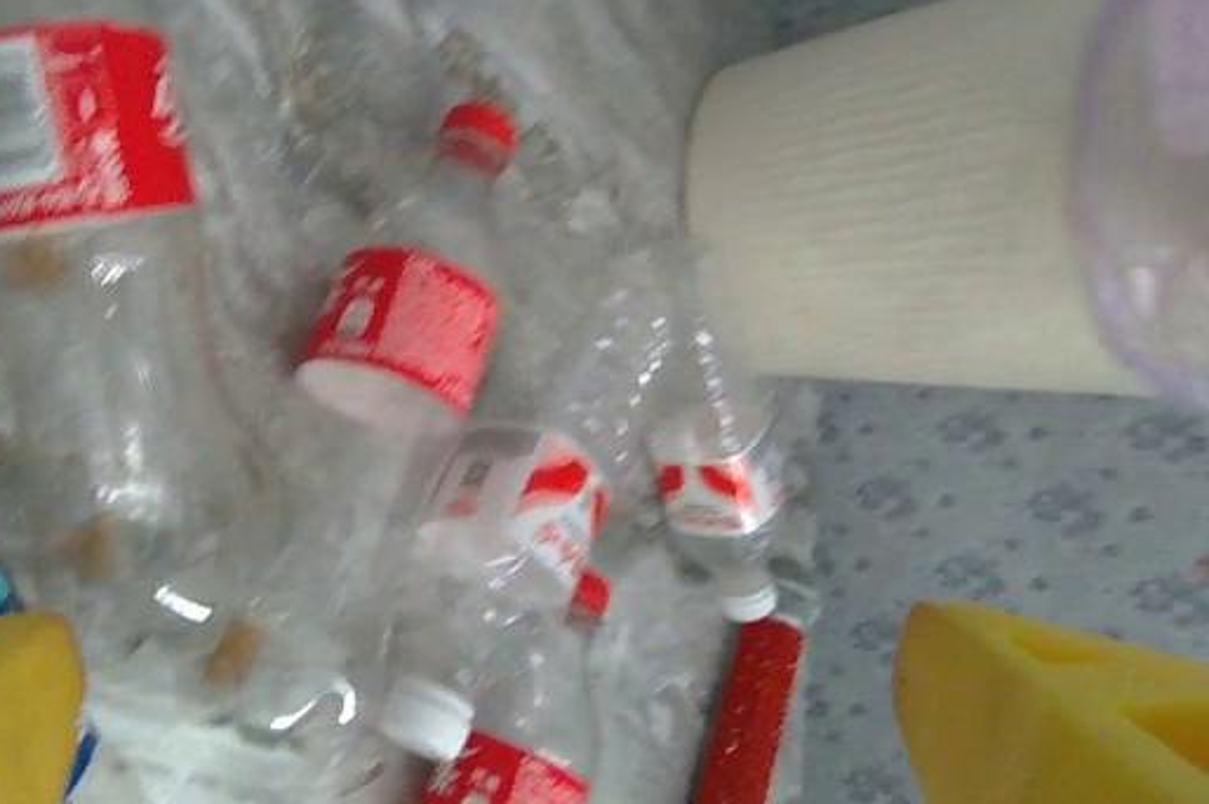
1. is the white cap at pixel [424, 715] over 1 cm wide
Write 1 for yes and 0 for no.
1
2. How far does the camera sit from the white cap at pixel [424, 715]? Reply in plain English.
Along the camera's viewing axis, the white cap at pixel [424, 715] is 324 mm out.
